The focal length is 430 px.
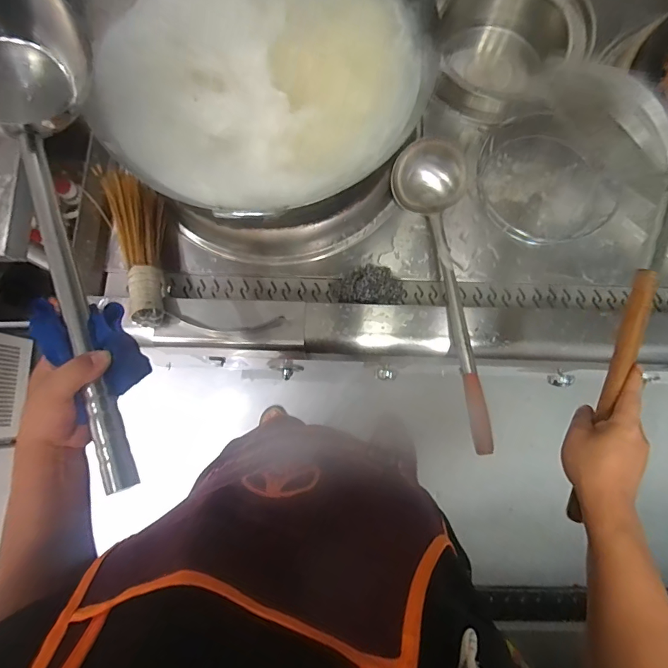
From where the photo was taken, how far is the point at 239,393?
1.512 meters

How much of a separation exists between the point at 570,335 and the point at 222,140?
61.4cm

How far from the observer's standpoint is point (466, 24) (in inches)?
33.65

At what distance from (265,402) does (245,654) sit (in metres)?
1.226

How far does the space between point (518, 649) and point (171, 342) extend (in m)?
1.226

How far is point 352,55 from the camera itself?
2.148ft

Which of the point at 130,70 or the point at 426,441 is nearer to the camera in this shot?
the point at 130,70

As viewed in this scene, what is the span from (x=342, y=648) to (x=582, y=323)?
626 mm

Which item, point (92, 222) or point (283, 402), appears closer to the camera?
point (92, 222)

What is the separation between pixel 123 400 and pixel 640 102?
55.14 inches

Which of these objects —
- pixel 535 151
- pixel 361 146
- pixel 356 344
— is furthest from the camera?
pixel 535 151

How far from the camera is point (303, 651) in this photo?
0.985 feet

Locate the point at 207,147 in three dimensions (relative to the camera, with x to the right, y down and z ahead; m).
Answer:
(-0.182, -0.269, 0.618)

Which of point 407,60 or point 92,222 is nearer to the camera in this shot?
point 407,60

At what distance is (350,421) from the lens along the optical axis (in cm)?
149.8

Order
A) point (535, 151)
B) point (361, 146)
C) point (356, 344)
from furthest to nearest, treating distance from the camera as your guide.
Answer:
point (535, 151) → point (356, 344) → point (361, 146)

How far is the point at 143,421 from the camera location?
4.556ft

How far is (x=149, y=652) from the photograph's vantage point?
0.869ft

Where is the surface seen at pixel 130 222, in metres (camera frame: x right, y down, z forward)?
(-0.353, -0.194, 0.740)

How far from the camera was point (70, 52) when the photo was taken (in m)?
0.501

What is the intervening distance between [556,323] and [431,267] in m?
0.221

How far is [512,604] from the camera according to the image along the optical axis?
1.347 m

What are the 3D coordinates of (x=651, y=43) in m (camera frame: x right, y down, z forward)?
(0.531, -0.486, 0.715)
